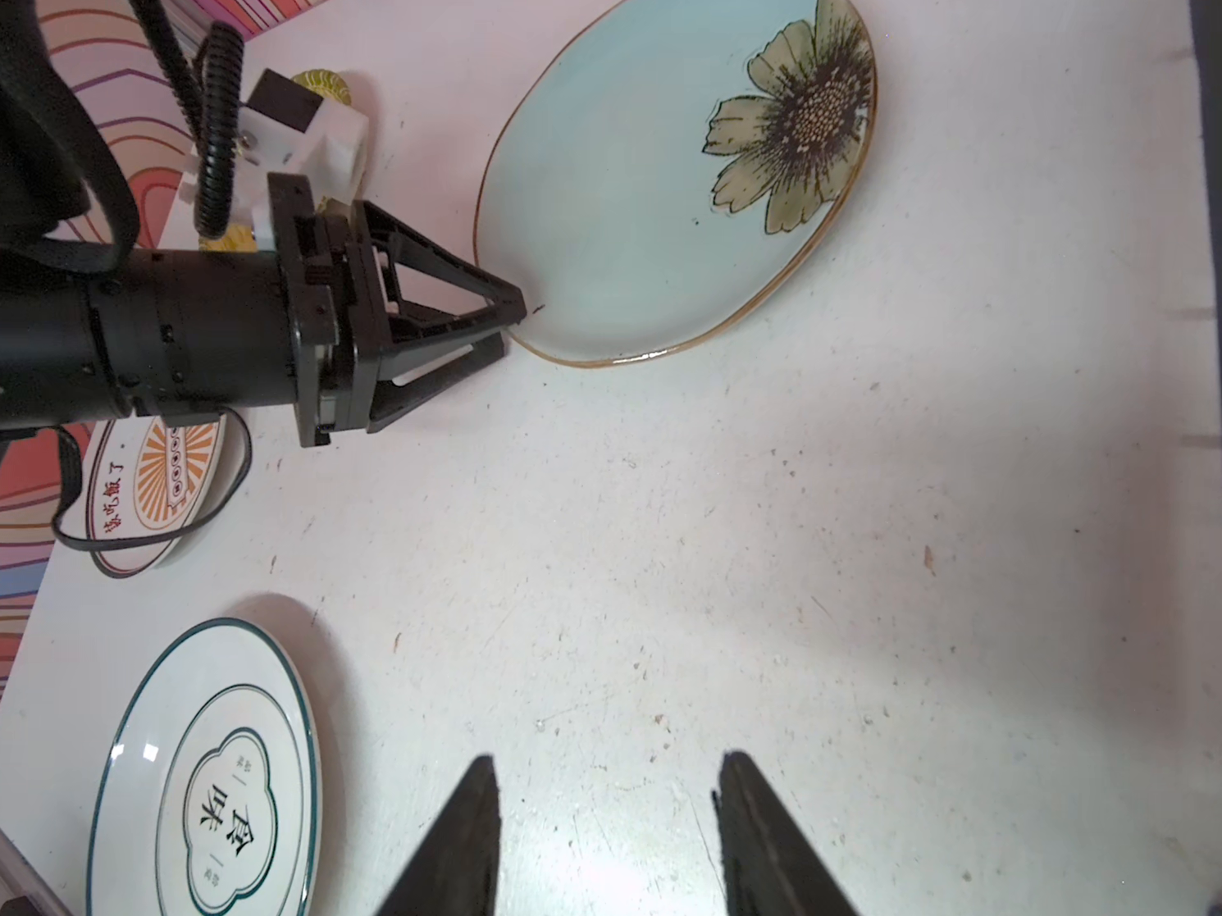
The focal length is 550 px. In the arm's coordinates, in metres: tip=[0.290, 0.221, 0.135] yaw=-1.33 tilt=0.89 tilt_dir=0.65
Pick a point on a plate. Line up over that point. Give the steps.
Plate: at (677, 155)
Going straight down, the gripper lands at: (769, 731)
Gap right in the image ≈ -0.021 m
Gap up in the image ≈ 0.251 m
Image right, in the arm's axes = (cos(yaw), sin(yaw)) = (cos(-1.33), sin(-1.33)) = (0.238, -0.971)
Image up, in the arm's axes = (-sin(yaw), cos(yaw)) = (0.971, 0.238)
Move = gap right · image right + gap up · image up = -0.021 · (0.238, -0.971) + 0.251 · (0.971, 0.238) = (0.239, 0.080) m
Goal = tip + move = (0.290, 0.221) + (0.239, 0.080) = (0.529, 0.301) m
Length of the move = √(0.239² + 0.080²) = 0.252 m
Lined up already (within 0.02 m)? 0.252 ≥ 0.02, so no
